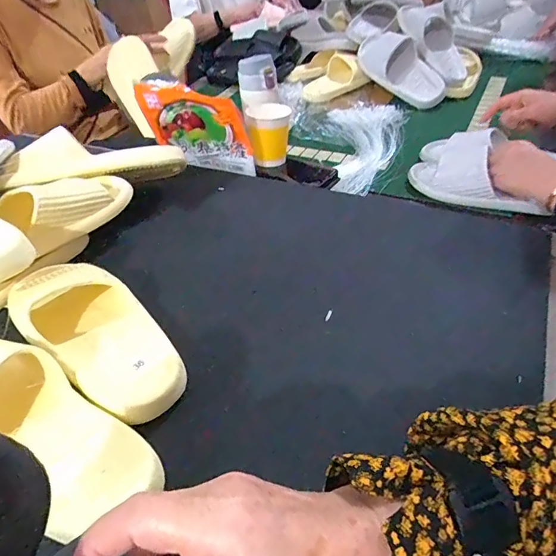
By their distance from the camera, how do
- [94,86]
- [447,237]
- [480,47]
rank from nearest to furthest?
[447,237]
[94,86]
[480,47]

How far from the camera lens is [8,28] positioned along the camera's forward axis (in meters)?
0.992

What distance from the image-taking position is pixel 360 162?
90.2 cm

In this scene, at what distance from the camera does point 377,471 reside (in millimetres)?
213

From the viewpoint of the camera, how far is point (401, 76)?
44.98 inches

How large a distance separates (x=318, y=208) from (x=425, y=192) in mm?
270

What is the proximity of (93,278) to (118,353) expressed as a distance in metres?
0.080

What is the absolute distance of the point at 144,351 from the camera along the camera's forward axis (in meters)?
0.391

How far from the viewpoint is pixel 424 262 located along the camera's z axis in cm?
51.6

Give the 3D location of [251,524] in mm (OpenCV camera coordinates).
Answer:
(-11, 98, 172)

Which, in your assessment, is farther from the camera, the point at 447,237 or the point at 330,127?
the point at 330,127

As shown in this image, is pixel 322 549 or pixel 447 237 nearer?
pixel 322 549

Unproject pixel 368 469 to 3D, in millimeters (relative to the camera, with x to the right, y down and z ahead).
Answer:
(45, 95, 215)

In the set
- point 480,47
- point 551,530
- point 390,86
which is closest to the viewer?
point 551,530

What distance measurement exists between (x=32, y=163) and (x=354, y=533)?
552 millimetres

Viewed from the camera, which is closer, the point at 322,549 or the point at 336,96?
the point at 322,549

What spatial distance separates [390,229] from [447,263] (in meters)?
0.091

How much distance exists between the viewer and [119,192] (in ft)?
1.777

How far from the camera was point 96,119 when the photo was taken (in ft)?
3.819

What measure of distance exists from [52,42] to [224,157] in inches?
26.69

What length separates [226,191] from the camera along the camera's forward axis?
627mm

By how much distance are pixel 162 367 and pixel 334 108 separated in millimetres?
982

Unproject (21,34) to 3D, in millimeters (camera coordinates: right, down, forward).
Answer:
(-600, -569, 1008)
